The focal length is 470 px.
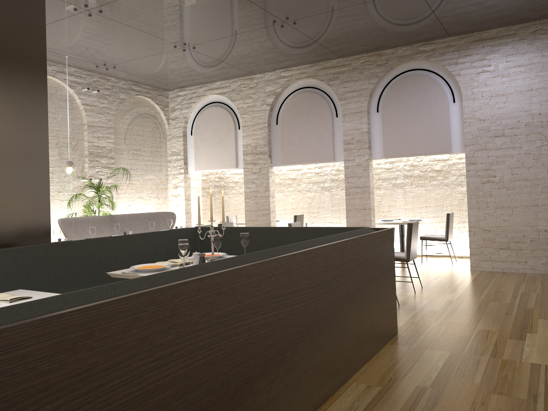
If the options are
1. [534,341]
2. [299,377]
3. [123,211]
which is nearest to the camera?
[299,377]

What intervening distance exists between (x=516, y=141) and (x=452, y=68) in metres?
1.57

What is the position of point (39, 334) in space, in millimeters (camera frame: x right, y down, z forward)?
(-676, 429, 1366)

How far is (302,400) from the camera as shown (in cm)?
273

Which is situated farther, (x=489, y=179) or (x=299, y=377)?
(x=489, y=179)

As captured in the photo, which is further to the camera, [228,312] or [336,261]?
[336,261]

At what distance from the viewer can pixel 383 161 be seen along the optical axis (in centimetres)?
998

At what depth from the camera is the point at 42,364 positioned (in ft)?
4.49

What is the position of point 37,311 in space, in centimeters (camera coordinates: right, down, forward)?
(-75, 40, 150)

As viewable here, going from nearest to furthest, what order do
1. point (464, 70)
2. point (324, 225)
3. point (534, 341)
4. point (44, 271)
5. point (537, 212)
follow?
point (44, 271)
point (534, 341)
point (537, 212)
point (464, 70)
point (324, 225)

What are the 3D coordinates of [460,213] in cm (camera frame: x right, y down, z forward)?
(362, 54, 921)

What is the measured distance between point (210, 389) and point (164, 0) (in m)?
5.26

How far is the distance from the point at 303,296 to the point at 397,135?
6.17 metres

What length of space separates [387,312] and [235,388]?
232 centimetres

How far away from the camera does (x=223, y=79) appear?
1014cm

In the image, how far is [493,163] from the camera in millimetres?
7557

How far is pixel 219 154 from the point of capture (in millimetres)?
10409

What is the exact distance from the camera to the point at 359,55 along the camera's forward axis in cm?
870

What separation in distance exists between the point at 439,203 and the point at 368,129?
87.4 inches

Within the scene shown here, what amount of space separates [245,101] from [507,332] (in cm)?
699

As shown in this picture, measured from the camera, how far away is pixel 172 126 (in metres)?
10.9

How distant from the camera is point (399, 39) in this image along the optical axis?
7.92 metres
